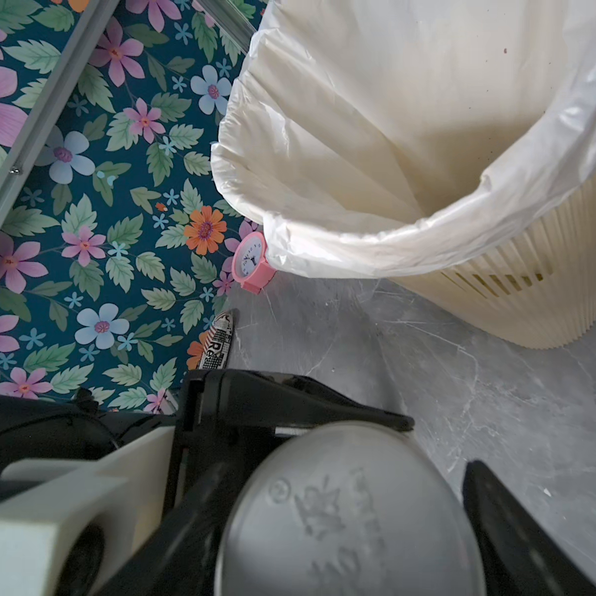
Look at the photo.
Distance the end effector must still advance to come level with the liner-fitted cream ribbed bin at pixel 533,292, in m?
around 0.114 m
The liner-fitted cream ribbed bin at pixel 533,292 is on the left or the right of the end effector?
right
